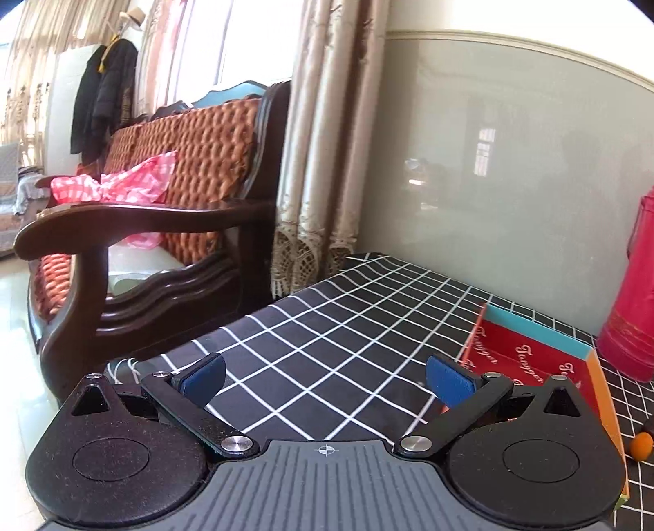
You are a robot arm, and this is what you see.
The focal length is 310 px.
Where along the depth axis is the dark wooden armchair near column 135, row 228, counting from the camera? Roughly is fine. Answer in a sentence. Don't guess: give missing if it isn't shown.
It's roughly 44 cm from the lens.
What distance is the point at column 84, row 277 from the camera at? Roughly is fine. Answer in a sentence.
I'd say 41 cm.
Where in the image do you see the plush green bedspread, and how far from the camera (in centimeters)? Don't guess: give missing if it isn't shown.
missing
Work out how far the point at column 574, row 169 is from the point at column 307, row 160. Roughly is fine. Tell me briefly.
Somewhere around 53 cm.
